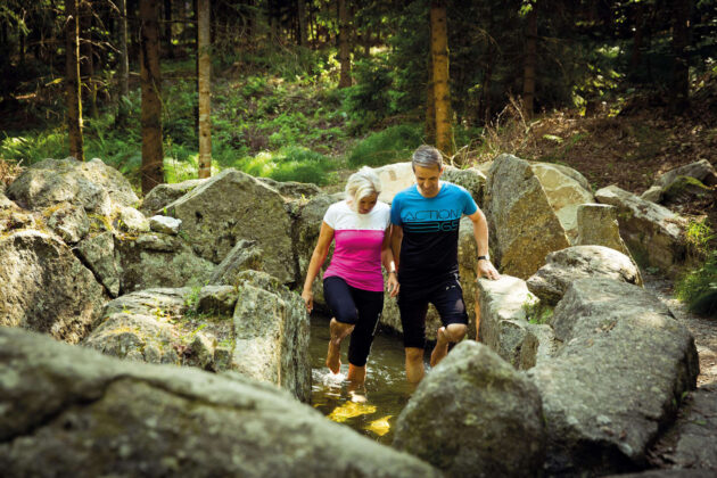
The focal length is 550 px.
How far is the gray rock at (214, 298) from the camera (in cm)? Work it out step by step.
Opposite edges: (198, 300), (237, 300)
Real span ≈ 37.8 cm
Span in the image = 237 - 198 = 39 px
Depth = focal length × real span / span in the image = 550 × 37.8 / 39 = 533.1 cm
